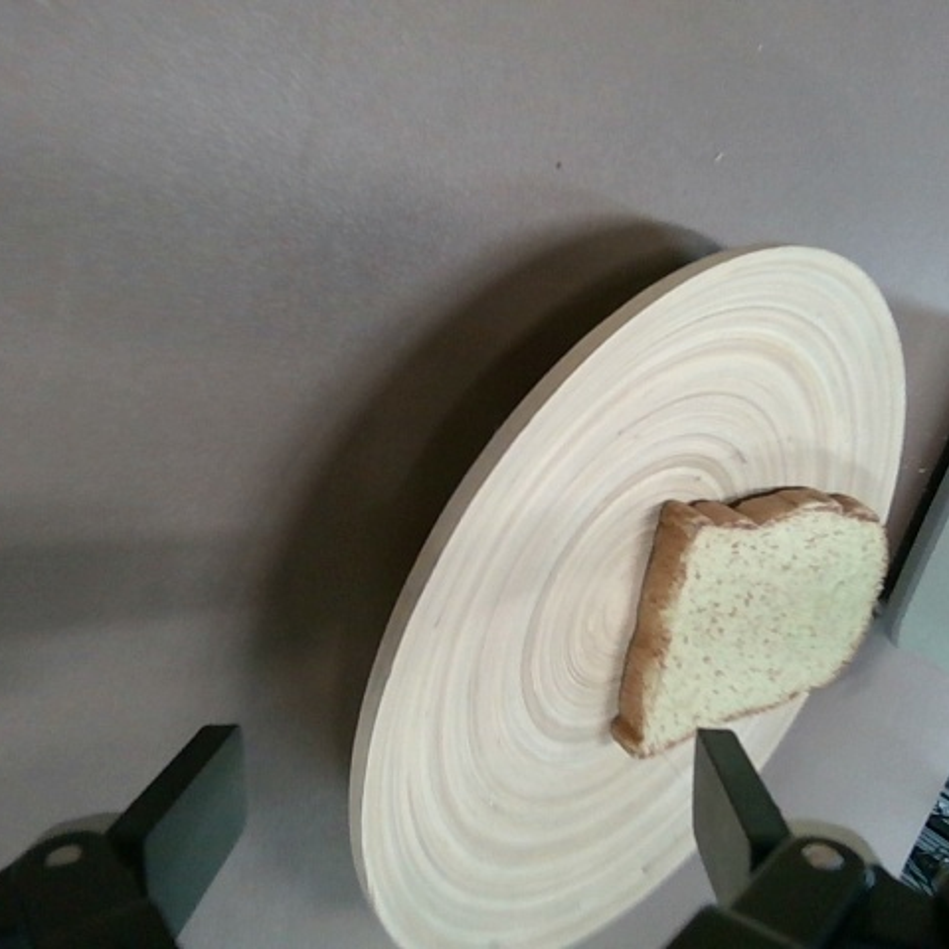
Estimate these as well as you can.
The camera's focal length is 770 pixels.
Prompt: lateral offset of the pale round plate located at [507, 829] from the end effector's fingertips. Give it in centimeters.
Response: 0.7 to the right

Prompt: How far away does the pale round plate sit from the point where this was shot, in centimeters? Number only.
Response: 28.5

